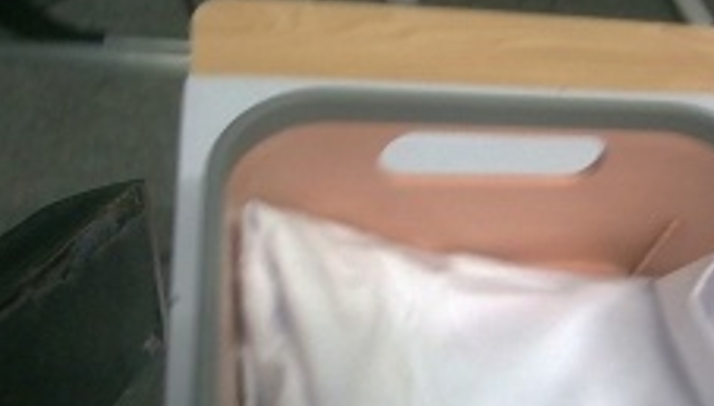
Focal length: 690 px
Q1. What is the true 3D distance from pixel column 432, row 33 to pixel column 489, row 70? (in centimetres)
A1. 4.6 cm

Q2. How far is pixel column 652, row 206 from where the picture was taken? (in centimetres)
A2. 26.2 cm

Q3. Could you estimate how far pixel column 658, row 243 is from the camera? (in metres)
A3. 0.272 m

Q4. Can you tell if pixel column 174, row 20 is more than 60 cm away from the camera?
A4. Yes

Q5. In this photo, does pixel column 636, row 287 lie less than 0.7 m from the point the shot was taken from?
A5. Yes

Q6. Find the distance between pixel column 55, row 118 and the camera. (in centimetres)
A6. 120.3 cm

